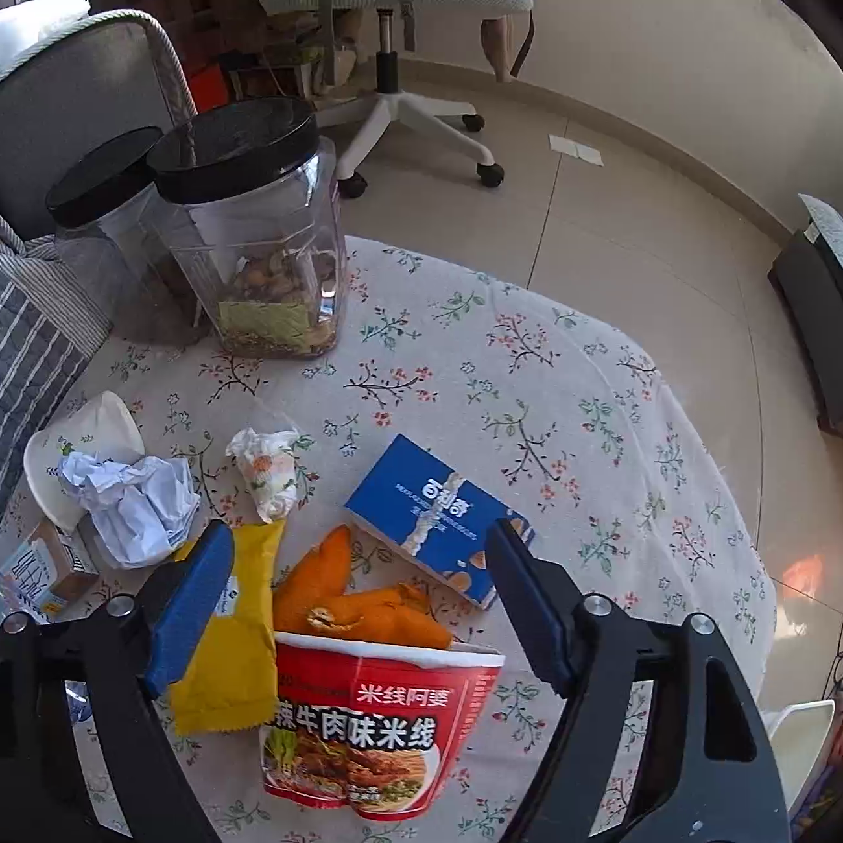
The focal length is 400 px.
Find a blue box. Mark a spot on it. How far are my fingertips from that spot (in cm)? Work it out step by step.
Where the fingertips would meet: pixel (365, 534), depth: about 12.9 cm
Blue box: pixel (427, 511), depth: about 21.4 cm
Forward = object depth - fingertip depth = 21.4 - 12.9 = 8.5 cm
Right of the fingertips: about 3.4 cm
Down from the fingertips: about 1.2 cm
Total distance = sqrt(forward^2 + right^2 + down^2) = sqrt(8.5^2 + 3.4^2 + 1.2^2) = 9.2 cm
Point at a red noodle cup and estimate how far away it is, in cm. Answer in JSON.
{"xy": [368, 725], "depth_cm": 12.2}
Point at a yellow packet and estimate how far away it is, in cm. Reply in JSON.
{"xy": [226, 636], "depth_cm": 15.1}
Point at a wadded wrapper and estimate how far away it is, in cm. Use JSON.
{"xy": [265, 473], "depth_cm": 22.2}
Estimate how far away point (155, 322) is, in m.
0.276
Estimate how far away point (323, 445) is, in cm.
25.2
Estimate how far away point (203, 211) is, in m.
0.166
